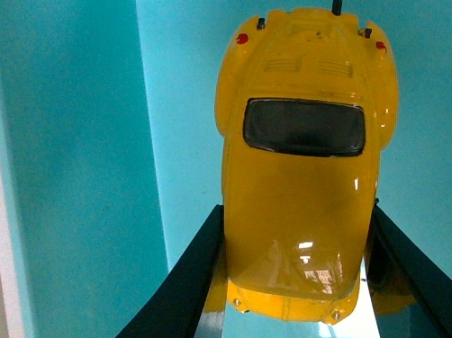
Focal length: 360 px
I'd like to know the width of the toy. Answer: Roughly 36mm.
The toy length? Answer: Roughly 79mm.
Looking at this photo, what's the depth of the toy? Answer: Roughly 79mm.
